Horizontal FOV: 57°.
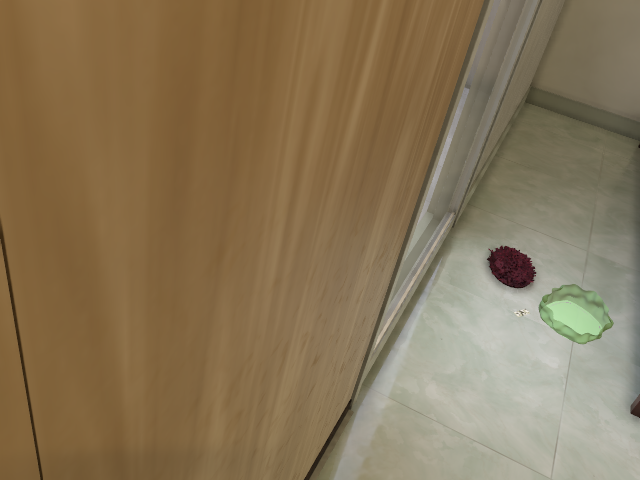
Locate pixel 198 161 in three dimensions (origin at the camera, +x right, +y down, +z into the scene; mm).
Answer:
(-55, -36, 268)

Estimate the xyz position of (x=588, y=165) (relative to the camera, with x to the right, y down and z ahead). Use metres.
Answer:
(1.194, -0.331, 2.607)

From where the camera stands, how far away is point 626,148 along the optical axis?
9.385 feet

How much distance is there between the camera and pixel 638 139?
9.760ft

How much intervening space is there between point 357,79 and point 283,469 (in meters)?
0.605

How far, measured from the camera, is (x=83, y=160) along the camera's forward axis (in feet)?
0.648

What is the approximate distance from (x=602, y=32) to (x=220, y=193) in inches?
120.42

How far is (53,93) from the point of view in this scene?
0.174 meters

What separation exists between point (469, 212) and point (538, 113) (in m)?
1.255

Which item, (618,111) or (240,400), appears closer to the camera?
(240,400)

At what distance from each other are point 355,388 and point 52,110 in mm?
1134

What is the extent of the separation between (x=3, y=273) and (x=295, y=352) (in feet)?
1.437

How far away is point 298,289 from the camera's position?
51.5 cm

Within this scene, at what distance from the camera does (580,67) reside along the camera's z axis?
2.943 metres

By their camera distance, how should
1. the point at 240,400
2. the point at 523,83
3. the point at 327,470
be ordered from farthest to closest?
1. the point at 523,83
2. the point at 327,470
3. the point at 240,400

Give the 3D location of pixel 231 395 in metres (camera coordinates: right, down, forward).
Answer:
(-0.070, 0.122, 0.460)

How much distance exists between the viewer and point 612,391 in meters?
1.483

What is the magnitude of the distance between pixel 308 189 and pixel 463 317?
4.169 ft

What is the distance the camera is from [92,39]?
0.589 feet

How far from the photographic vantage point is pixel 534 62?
257.3 centimetres

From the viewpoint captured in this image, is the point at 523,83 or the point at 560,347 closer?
the point at 560,347

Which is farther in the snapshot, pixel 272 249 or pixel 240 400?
pixel 240 400

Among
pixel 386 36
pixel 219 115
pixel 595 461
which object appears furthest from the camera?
pixel 595 461
